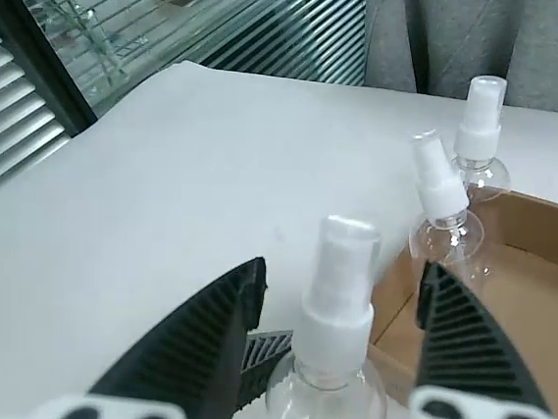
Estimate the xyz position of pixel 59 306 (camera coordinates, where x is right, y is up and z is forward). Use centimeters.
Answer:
(-19.9, -8.8, 41.0)

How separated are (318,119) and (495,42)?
20.0 centimetres

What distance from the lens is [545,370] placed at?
0.264m

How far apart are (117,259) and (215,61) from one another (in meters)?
0.521

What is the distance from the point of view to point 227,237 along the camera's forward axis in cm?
41.9

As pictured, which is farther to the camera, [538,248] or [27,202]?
[27,202]

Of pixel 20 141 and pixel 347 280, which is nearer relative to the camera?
pixel 347 280

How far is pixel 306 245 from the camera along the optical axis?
1.267ft

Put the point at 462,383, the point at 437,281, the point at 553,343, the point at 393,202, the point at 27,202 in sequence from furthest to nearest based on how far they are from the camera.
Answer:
the point at 27,202 → the point at 393,202 → the point at 553,343 → the point at 437,281 → the point at 462,383

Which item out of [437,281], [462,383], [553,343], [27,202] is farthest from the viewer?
[27,202]

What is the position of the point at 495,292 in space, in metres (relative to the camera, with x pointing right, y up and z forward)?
(0.153, -0.059, 0.307)

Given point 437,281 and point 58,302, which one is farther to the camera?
point 58,302

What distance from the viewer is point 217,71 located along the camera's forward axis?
68.7 centimetres

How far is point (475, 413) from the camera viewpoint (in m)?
0.073

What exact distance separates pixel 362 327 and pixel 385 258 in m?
0.230

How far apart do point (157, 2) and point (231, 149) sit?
1.178ft

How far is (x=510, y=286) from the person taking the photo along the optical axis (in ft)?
1.009

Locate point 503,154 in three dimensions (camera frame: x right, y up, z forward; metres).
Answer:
(0.206, 0.050, 0.401)

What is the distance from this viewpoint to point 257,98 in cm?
59.7

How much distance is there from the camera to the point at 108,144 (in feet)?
1.969

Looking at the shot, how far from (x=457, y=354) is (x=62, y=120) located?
67.3 cm

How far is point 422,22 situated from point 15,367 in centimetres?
52.1

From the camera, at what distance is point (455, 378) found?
3.29 inches
